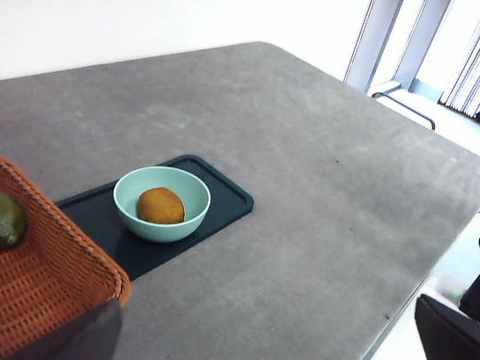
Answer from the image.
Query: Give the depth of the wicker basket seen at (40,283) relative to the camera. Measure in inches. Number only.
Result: 17.3
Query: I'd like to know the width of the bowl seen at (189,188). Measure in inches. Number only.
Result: 4.6
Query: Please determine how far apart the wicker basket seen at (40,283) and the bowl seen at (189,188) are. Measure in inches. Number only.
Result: 8.5
